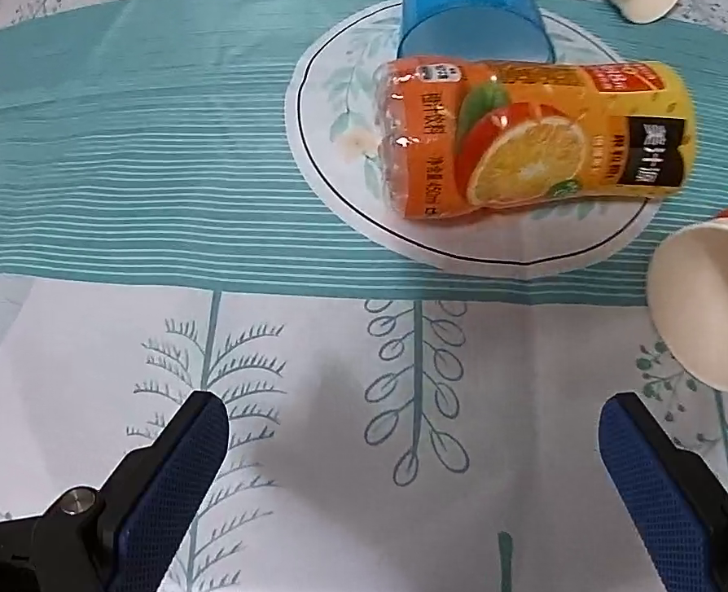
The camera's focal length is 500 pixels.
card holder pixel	can't see any card holder
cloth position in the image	(328, 166)
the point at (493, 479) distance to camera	6 inches
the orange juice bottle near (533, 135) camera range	6 inches
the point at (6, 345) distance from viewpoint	7 inches
